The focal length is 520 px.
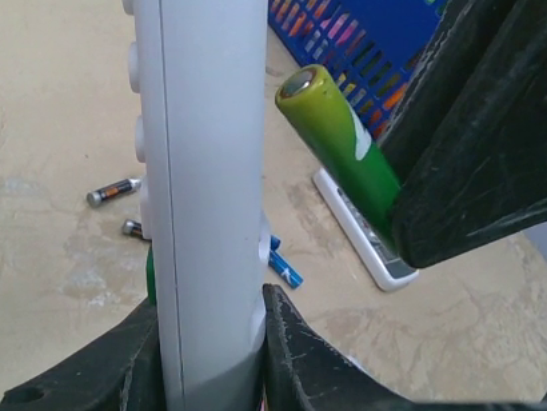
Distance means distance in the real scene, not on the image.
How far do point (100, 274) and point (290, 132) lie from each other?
0.278 m

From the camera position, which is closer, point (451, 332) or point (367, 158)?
point (367, 158)

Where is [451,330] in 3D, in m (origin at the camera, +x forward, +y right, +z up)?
(0.501, 0.170, -0.119)

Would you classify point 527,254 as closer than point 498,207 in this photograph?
No

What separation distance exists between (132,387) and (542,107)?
0.084 meters

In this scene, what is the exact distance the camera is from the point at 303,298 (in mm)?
416

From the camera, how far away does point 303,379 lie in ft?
0.270

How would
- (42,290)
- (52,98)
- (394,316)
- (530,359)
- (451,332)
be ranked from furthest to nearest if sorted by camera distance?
(530,359)
(451,332)
(394,316)
(52,98)
(42,290)

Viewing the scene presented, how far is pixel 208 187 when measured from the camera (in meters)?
0.077

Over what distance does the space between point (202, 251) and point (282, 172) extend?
1.368ft

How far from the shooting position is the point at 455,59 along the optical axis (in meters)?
0.101

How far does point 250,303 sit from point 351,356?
0.336m

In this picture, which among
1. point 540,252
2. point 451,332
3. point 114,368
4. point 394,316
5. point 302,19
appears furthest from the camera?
point 540,252

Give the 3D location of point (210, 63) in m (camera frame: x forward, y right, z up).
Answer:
(0.069, -0.008, 0.019)

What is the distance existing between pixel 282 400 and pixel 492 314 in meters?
0.542

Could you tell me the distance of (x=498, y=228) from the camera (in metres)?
0.103

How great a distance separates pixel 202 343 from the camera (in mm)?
91

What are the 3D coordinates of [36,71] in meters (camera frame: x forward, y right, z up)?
(0.396, -0.184, 0.104)

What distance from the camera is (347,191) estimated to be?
0.322 feet

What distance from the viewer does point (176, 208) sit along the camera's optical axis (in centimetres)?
7.8

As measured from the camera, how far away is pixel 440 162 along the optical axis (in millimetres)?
94

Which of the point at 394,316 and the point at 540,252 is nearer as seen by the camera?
the point at 394,316

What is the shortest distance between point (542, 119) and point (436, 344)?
42.0cm
